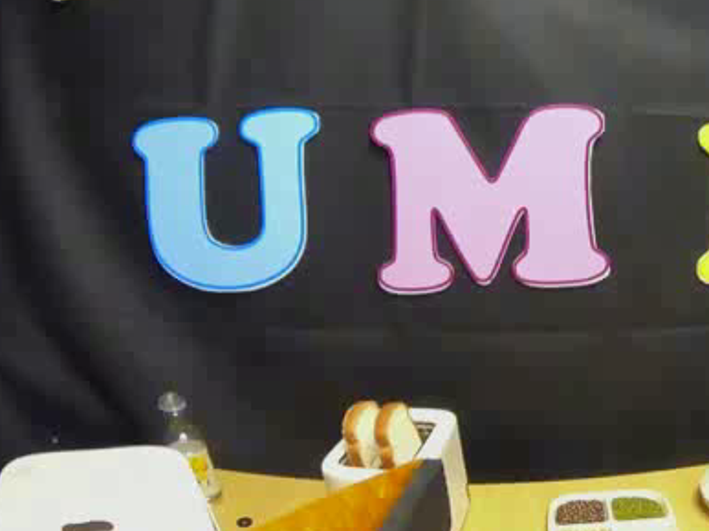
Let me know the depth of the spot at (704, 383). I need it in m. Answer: around 0.838 m
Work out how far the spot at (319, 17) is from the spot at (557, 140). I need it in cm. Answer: around 45.2 cm
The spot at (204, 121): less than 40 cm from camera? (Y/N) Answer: N
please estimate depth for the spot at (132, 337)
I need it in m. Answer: around 0.966 m
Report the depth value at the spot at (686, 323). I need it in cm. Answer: around 83.6 cm
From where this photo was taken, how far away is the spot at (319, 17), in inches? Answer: around 34.8 in
